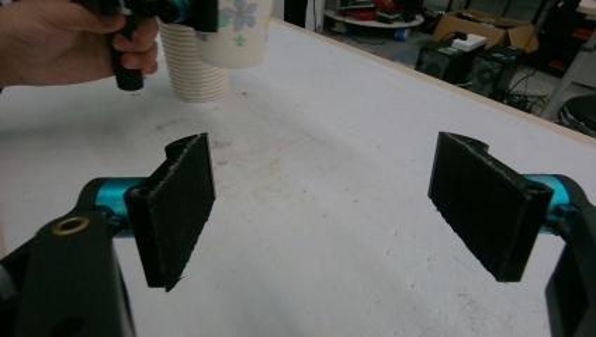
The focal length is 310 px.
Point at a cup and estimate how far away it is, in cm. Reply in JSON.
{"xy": [231, 47], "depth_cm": 22.6}
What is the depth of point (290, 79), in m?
0.44
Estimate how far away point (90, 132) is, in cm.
31.6
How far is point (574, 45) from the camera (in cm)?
204.1
